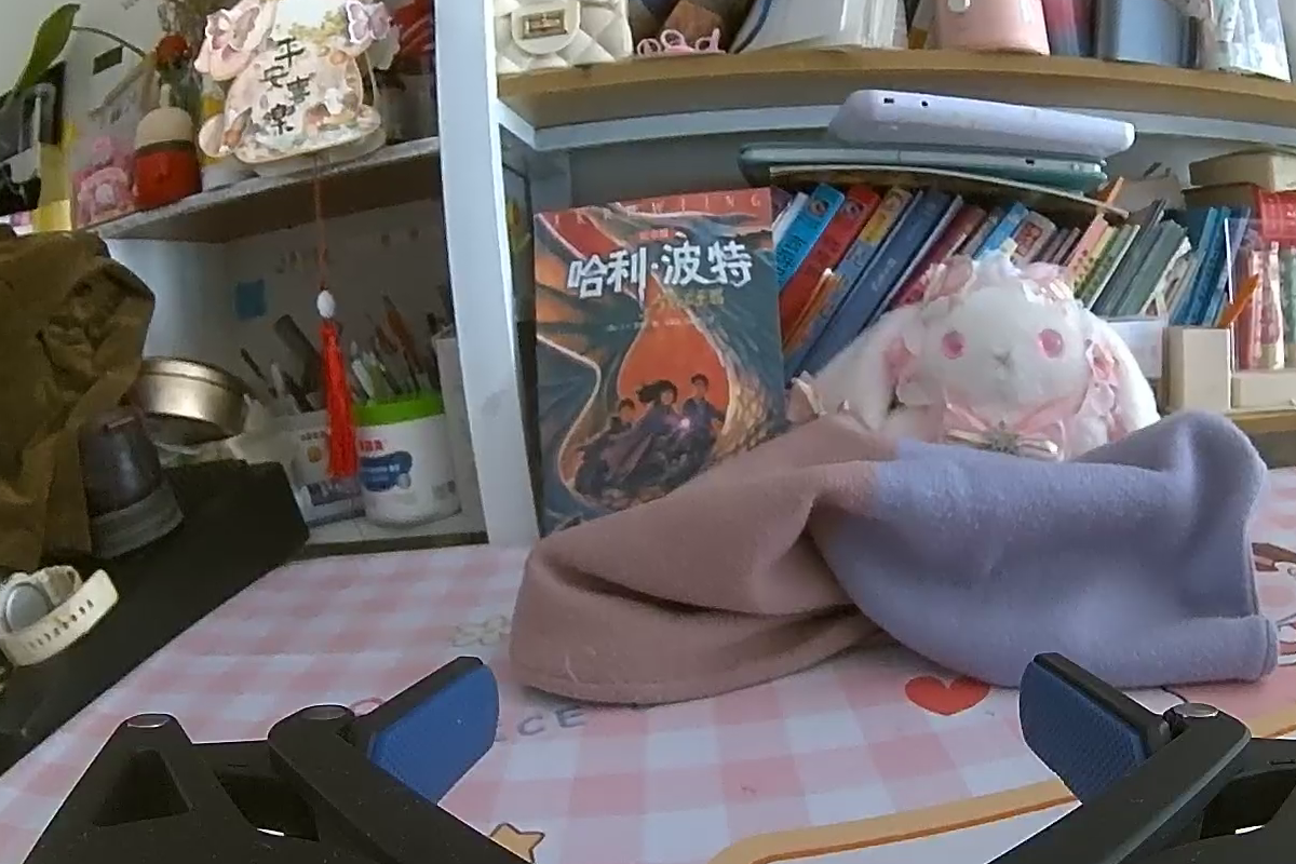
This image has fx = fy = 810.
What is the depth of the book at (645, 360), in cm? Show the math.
Real size ≈ 16.5 cm
Edges: (535, 370), (781, 349)
Size in the image = √((781 - 535)² + (370 - 349)²) = 247 px
Depth = focal length · real size / size in the image = 810 · 16.5 / 247 = 54.1 cm
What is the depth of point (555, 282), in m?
0.523
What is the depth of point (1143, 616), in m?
0.303
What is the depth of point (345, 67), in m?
0.483
